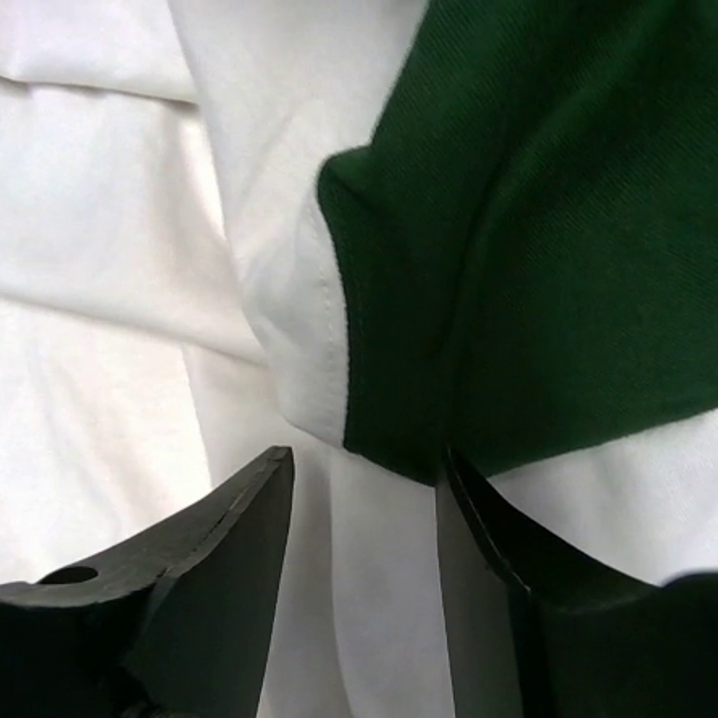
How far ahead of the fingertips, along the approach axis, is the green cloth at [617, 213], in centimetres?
Roughly 2 cm.
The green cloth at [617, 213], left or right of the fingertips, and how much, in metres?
0.05 m to the right.
